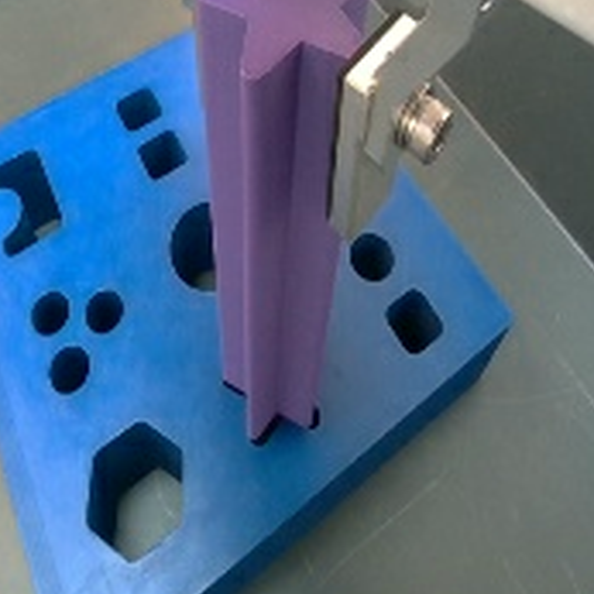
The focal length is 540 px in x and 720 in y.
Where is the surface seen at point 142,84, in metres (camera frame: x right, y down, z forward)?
(-0.093, -0.097, 0.313)

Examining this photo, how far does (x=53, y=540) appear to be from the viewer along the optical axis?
0.688ft

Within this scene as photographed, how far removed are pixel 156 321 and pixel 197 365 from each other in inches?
1.06

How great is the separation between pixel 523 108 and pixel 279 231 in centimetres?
26.3

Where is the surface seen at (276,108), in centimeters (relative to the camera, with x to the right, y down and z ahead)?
(-0.5, -3.3, 12.2)

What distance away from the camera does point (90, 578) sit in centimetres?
20.5

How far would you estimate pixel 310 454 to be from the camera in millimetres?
231

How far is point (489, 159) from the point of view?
0.370m

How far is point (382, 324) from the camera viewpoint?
258mm

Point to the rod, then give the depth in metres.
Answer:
(272,228), 0.148 metres

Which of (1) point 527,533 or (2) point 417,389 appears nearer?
(2) point 417,389

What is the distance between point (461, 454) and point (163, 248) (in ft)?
0.568

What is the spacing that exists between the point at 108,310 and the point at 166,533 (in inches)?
3.41

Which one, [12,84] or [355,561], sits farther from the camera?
[12,84]

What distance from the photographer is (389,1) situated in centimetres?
42.6

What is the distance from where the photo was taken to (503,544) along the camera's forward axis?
0.886ft

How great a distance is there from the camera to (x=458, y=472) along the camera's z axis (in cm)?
28.3
